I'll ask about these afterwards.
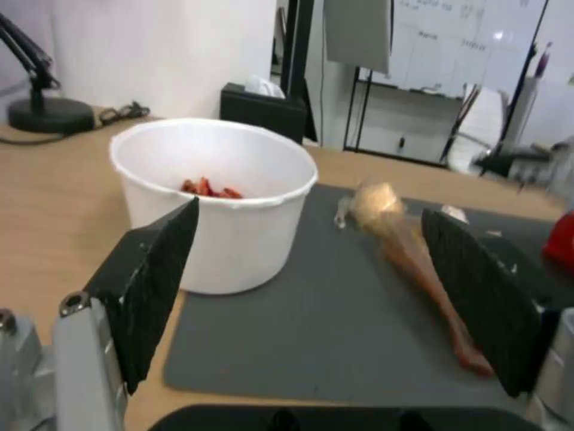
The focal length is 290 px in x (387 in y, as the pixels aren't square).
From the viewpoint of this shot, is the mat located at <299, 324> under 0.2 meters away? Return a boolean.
False
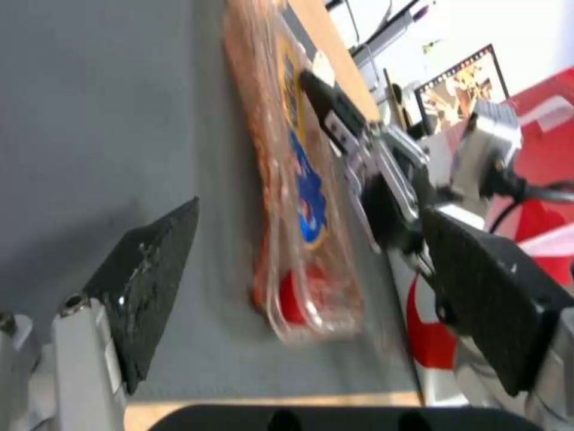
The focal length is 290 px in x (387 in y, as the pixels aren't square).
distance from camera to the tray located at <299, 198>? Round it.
0.18 meters.
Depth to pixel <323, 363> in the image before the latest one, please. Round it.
0.26 meters.
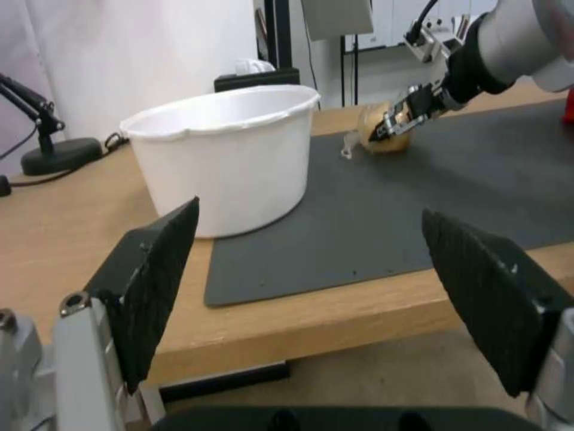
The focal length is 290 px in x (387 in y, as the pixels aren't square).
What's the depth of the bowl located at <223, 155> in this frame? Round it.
0.26 meters.
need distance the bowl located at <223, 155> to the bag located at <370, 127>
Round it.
0.28 meters.
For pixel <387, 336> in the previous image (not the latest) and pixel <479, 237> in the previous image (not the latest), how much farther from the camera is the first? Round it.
0.27 meters.
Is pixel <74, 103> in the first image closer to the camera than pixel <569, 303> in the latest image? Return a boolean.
False
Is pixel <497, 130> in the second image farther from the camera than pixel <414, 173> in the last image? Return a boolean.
False
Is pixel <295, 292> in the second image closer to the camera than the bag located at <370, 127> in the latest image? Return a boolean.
True
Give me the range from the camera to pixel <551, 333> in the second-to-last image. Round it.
0.07 meters.
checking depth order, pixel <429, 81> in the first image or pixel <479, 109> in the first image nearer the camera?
Pixel <479, 109> in the first image.
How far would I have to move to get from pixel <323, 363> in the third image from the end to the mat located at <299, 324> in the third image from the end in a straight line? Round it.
0.04 meters.
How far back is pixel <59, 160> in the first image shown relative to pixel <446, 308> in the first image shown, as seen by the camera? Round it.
0.17 meters.
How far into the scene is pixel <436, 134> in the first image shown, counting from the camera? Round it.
3.20 meters.
